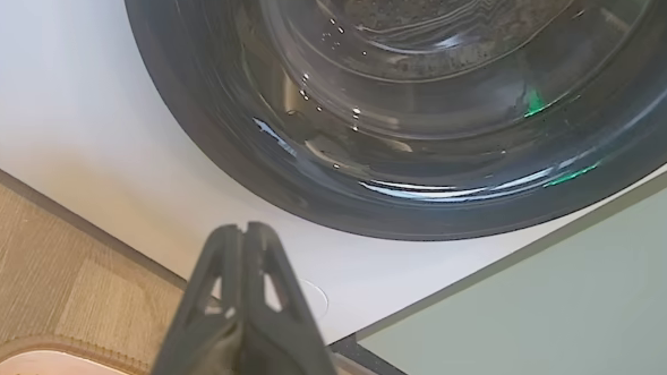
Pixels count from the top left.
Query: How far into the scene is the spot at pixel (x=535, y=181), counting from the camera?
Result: 51.6 cm.
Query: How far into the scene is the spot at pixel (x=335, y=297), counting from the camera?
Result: 68.4 cm.
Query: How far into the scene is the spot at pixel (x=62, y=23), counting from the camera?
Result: 43.2 cm.
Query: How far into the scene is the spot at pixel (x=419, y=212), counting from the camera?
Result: 53.3 cm.
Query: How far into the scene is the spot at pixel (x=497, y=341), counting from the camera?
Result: 77.7 cm.
